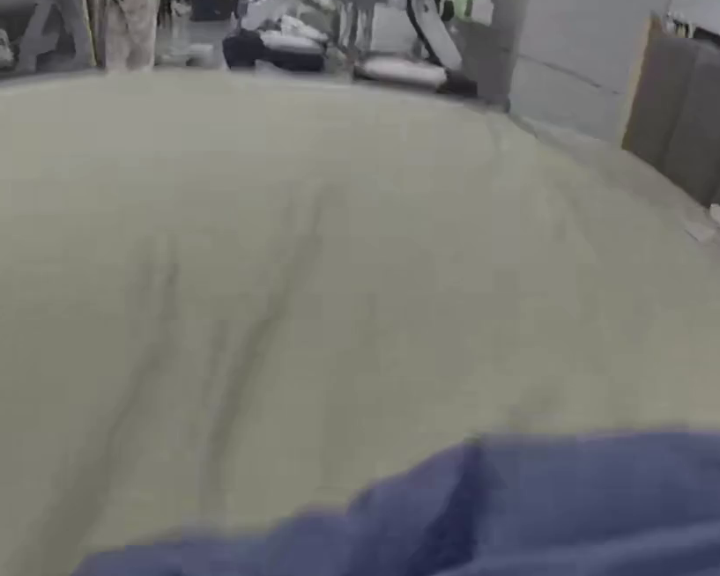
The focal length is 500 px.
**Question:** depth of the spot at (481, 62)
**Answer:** 337.0 centimeters

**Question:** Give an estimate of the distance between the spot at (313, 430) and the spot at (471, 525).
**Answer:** 6.9 centimeters

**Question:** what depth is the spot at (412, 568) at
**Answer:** 13.8 centimeters

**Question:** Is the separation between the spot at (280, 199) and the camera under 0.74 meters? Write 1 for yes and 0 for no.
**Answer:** 1

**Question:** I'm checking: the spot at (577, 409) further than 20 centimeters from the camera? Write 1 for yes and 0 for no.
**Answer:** 1

